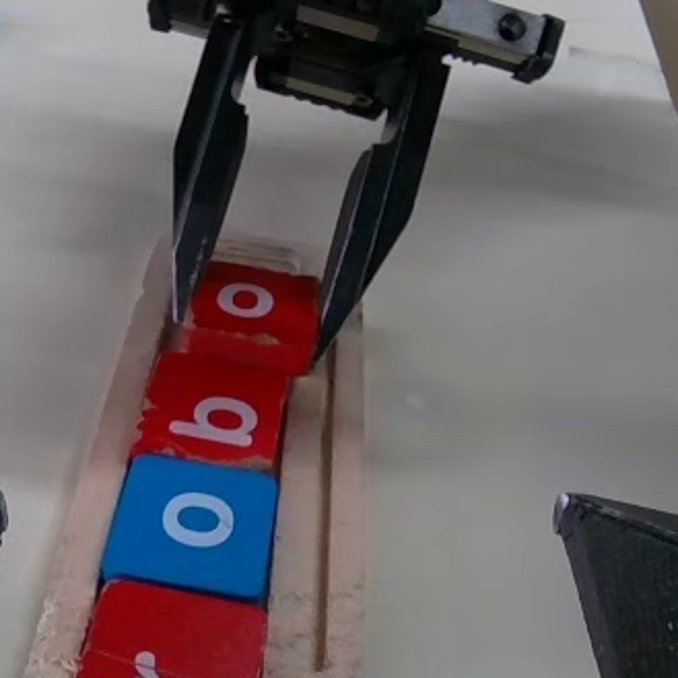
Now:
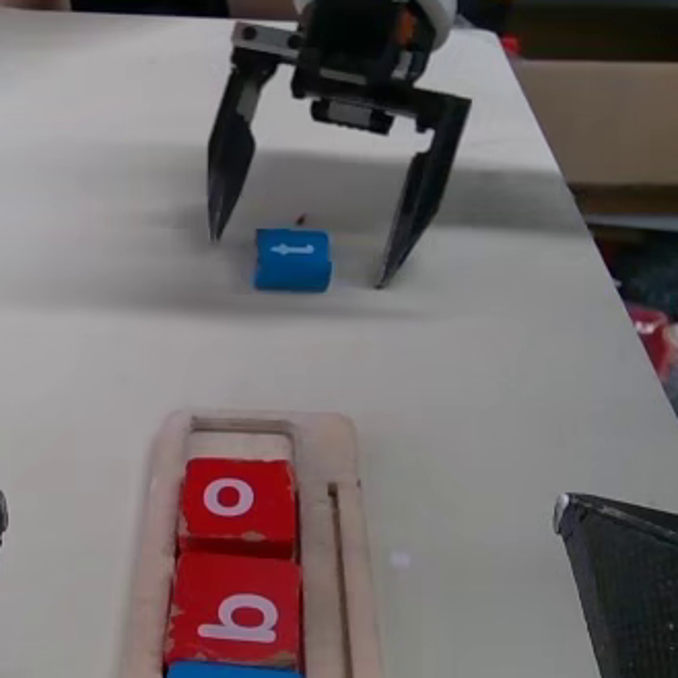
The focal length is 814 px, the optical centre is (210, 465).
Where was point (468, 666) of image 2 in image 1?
[466, 508]
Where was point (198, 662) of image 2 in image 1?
[166, 456]
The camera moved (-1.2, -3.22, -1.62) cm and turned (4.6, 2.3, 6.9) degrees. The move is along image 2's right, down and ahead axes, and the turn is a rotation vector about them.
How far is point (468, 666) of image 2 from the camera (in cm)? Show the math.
Same point in image 1: (466, 508)
Lens distortion: small
Corrected for the turn = (466, 508) rotated by (-4.6, -2.3, -6.9) degrees = (439, 544)
Disparity in y = 544 - 666 = -122 px
Pixels from centre = 544 - 465 = 79 px
Depth = (focal length · move down - pixels from centre · move ahead) / disparity = (814 · (-3.22) - 79 · (-1.62)) / (-122) = (-2621.08 - (-127.98)) / (-122) = -2493.1 / (-122) = 20.4 cm
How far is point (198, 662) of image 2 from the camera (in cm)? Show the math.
Same point in image 1: (166, 456)
Lens distortion: small
Corrected for the turn = (166, 456) rotated by (-4.6, -2.3, -6.9) degrees = (136, 529)
Disparity in y = 529 - 662 = -133 px
Pixels from centre = 529 - 465 = 64 px
Depth = (focal length · move down - pixels from centre · move ahead) / disparity = (814 · (-3.22) - 64 · (-1.62)) / (-133) = (-2621.08 - (-103.68)) / (-133) = -2517.4 / (-133) = 18.9 cm
